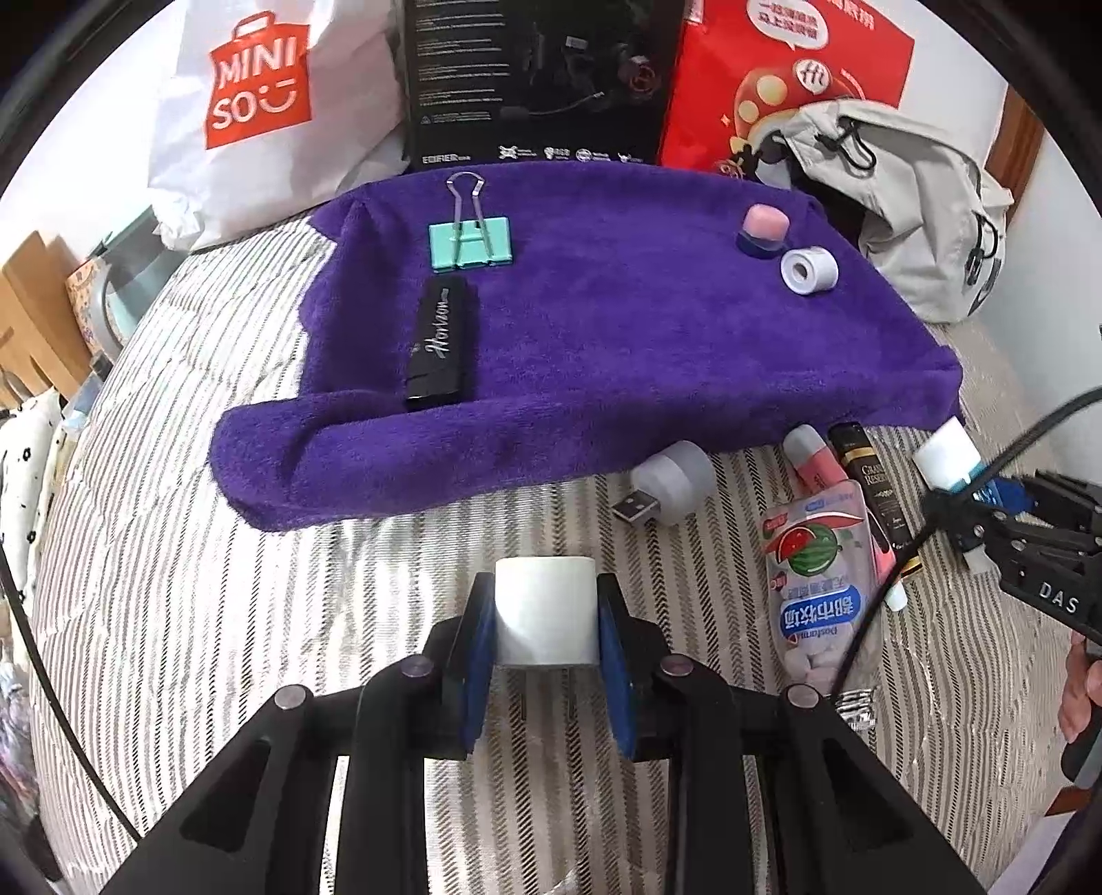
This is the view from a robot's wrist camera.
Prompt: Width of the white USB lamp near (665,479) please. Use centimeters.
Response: About 2.2cm

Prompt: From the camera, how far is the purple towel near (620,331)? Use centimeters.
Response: About 18.4cm

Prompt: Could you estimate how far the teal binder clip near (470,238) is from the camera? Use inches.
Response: About 7.7in

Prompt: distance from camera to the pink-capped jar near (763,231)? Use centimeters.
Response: About 21.6cm

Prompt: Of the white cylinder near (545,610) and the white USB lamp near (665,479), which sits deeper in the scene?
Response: The white USB lamp

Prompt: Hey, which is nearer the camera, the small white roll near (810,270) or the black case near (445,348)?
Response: The black case

